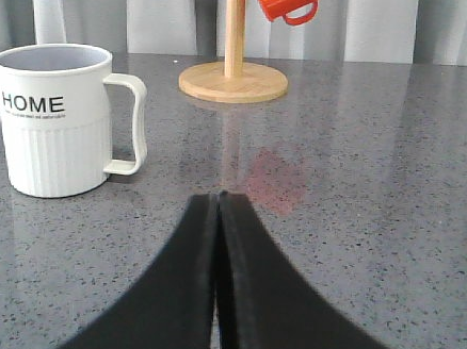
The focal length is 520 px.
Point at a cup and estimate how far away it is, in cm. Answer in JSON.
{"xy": [52, 96], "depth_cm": 34.9}
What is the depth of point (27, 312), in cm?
27.5
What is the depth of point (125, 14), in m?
0.777
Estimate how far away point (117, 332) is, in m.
0.064
